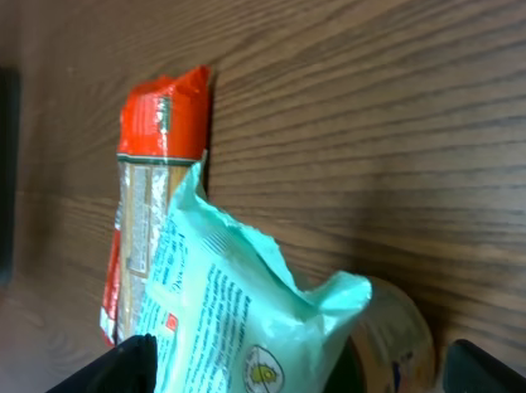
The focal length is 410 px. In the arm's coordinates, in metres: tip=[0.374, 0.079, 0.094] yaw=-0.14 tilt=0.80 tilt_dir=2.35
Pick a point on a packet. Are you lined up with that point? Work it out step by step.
Packet: pixel (251, 334)
Where the gripper would land if it went straight down: (302, 358)
Offset right in the image: about -0.009 m
Offset up in the image: about 0.006 m
Image right, in the arm's axes = (cos(yaw), sin(yaw)) = (cos(-0.14), sin(-0.14)) = (0.990, -0.140)
Image up, in the arm's axes = (-sin(yaw), cos(yaw)) = (0.140, 0.990)
Move = offset right * image right + offset up * image up = -0.009 * (0.990, -0.140) + 0.006 * (0.140, 0.990) = (-0.008, 0.007) m
Goal = tip + move = (0.374, 0.079) + (-0.008, 0.007) = (0.366, 0.086) m
Distance to move = sqrt((-0.008)^2 + 0.007^2) = 0.011 m
Lined up (within 0.02 m)? 0.011 < 0.02, so yes
